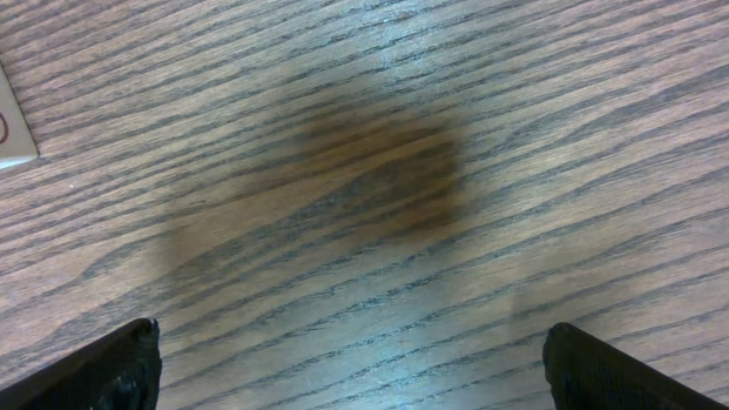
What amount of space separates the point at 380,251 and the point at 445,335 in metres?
0.034

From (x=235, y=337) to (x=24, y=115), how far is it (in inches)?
3.59

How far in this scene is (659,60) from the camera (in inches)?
4.00

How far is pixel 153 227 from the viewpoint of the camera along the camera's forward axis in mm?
116

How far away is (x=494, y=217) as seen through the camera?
0.112 metres

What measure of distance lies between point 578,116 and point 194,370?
14.2 cm

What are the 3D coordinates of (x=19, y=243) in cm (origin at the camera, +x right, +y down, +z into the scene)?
(-10.9, 1.2, 11.8)

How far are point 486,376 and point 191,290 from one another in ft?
0.321

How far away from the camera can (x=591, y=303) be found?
4.58 inches

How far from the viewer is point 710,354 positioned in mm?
119

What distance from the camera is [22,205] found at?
0.380ft

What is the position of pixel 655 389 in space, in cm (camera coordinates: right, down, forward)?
(4.8, 3.1, 6.3)

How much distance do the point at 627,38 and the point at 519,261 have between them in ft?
0.221

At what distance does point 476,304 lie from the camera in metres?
0.118

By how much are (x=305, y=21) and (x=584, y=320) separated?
4.75 inches

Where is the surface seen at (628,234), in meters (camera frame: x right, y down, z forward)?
(0.078, 0.009, 0.112)

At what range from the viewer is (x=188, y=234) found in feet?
0.380

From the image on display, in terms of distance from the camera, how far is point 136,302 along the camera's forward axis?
0.121 m
